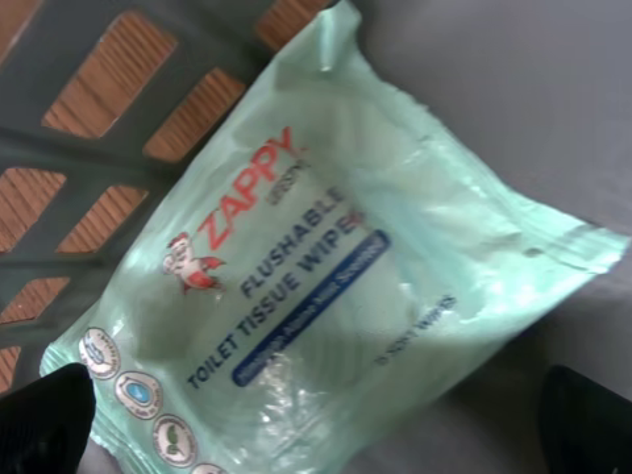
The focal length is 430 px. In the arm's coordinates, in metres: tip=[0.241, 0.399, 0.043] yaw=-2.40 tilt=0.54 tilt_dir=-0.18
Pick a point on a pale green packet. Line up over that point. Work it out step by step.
Pale green packet: pixel (341, 265)
Where the gripper would land: (309, 389)
Gap right in the image: about 0.007 m
Gap up in the image: about 0.028 m
Image right, in the arm's axes = (cos(yaw), sin(yaw)) = (cos(-2.40), sin(-2.40)) = (-0.737, -0.675)
Image up, in the arm's axes = (-sin(yaw), cos(yaw)) = (0.675, -0.737)
Move = gap right * image right + gap up * image up = 0.007 * (-0.737, -0.675) + 0.028 * (0.675, -0.737) = (0.014, -0.025) m
Goal = tip + move = (0.241, 0.399) + (0.014, -0.025) = (0.255, 0.374) m
Distance to move = sqrt(0.014^2 + (-0.025)^2) = 0.029 m
Already lined up (within 0.02 m)? 0.029 >= 0.02, so no
